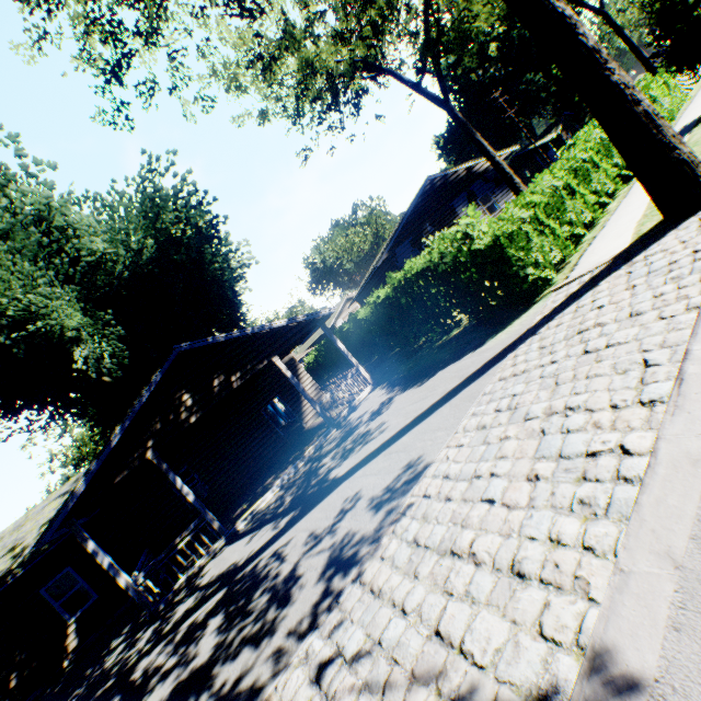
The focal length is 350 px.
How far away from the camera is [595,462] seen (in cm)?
347

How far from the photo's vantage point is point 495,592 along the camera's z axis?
308 cm

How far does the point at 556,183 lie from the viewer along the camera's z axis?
418 inches

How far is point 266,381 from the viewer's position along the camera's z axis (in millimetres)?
17875

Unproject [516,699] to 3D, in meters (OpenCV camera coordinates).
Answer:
(1.11, 2.34, 2.35)

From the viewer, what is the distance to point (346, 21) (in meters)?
19.5

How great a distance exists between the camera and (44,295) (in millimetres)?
16672

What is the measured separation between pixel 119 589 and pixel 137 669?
293 inches

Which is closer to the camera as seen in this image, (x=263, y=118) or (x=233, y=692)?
(x=233, y=692)

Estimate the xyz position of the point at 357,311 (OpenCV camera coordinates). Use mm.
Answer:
(357, -1952, 17594)

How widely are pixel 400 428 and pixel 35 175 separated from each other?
25167 millimetres

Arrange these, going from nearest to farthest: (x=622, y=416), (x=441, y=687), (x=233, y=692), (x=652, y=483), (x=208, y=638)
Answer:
(x=441, y=687), (x=652, y=483), (x=622, y=416), (x=233, y=692), (x=208, y=638)

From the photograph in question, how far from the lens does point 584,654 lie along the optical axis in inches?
90.5

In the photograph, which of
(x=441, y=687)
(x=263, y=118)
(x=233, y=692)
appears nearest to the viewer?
(x=441, y=687)

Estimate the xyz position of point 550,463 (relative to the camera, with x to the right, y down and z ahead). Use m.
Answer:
(2.20, 1.25, 3.86)

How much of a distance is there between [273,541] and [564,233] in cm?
1128

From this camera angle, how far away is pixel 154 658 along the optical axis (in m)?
7.39

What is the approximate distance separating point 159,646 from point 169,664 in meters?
1.48

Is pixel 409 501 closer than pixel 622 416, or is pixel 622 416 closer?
pixel 622 416

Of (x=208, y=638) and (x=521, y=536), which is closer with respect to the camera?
(x=521, y=536)

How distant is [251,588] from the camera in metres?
6.88

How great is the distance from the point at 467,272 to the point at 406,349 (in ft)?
24.8

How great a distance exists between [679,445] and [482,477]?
81.2 inches
